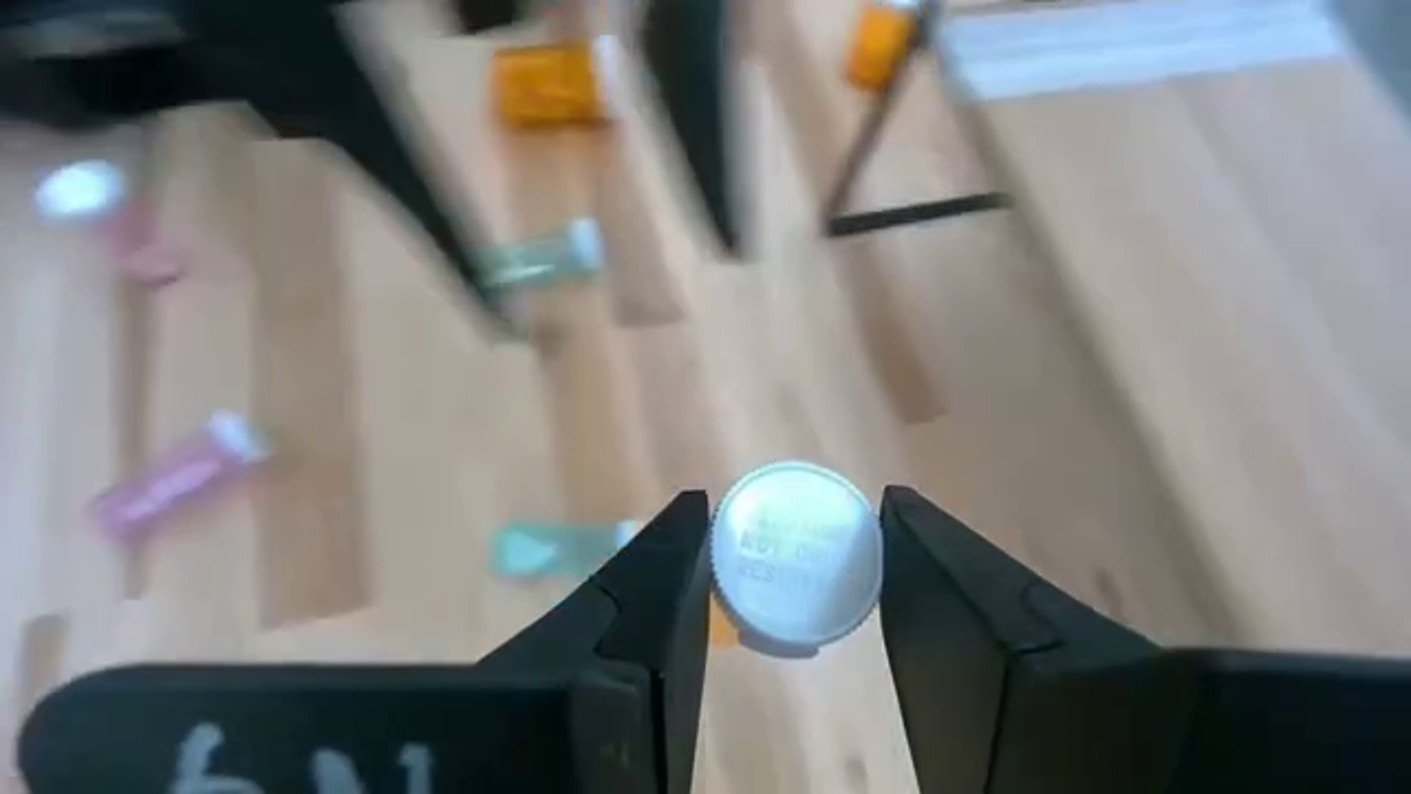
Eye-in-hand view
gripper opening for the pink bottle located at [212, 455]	0.024 meters
